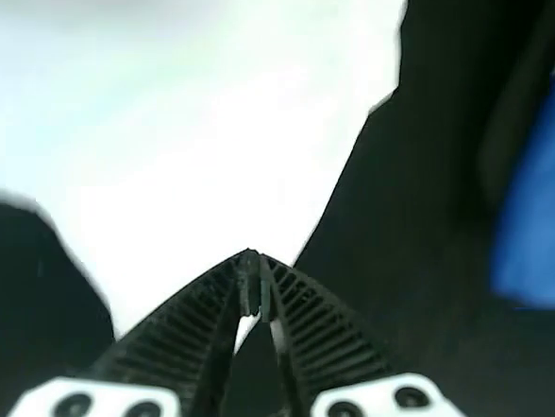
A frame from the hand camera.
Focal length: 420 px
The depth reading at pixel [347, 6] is 0.205 meters.
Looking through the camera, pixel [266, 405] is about 0.275 meters away.
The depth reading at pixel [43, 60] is 0.216 meters.
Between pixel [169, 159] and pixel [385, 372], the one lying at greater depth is pixel [169, 159].
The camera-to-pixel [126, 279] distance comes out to 0.254 meters.
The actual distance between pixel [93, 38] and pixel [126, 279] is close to 0.133 meters.
